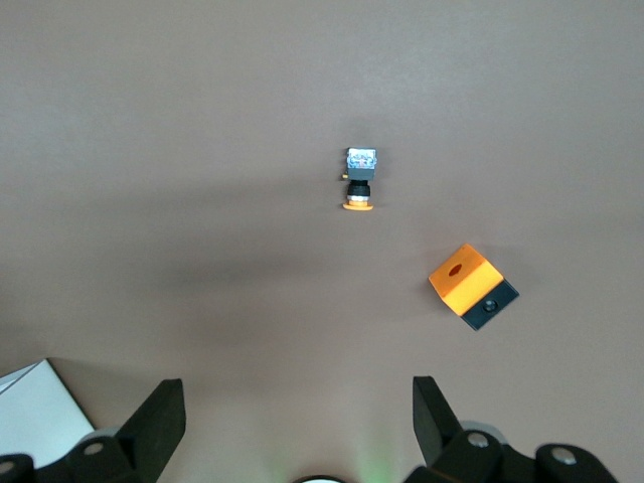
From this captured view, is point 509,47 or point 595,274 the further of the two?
point 595,274

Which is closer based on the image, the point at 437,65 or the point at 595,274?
the point at 437,65

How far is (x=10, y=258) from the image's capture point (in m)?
0.547

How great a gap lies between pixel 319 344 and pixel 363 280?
0.398 ft

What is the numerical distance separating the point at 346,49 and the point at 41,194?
0.444 m

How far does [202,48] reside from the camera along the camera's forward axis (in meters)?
0.465

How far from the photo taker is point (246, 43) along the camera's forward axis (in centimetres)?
46.3

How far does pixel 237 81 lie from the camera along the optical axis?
0.475 metres

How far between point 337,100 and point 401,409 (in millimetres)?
471

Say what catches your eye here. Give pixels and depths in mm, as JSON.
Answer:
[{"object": "orange cube", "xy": [474, 286], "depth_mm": 466}]

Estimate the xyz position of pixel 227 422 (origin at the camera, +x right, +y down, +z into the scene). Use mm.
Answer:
(-156, 289, 625)

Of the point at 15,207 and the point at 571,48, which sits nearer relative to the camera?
the point at 571,48

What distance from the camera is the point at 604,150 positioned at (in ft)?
1.612

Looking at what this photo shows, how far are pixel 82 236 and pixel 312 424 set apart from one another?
0.445m

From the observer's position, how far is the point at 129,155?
50.4cm

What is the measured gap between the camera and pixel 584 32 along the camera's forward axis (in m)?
0.453

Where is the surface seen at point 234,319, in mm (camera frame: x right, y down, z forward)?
(-131, 112, 570)

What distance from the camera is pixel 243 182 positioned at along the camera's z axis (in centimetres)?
51.2
